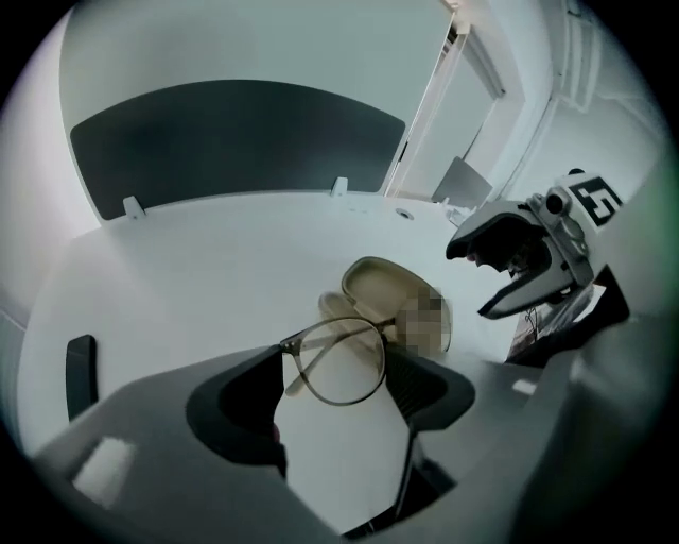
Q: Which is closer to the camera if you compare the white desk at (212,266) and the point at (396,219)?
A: The nearer to the camera, of the white desk at (212,266) and the point at (396,219), is the white desk at (212,266).
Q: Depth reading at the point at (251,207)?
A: The distance between the lens and the point at (251,207) is 12.0 inches.
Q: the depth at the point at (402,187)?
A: The camera depth at the point at (402,187) is 34.7 inches.
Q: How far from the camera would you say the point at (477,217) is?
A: Along the camera's viewing axis, the point at (477,217) is 4.7 inches out.
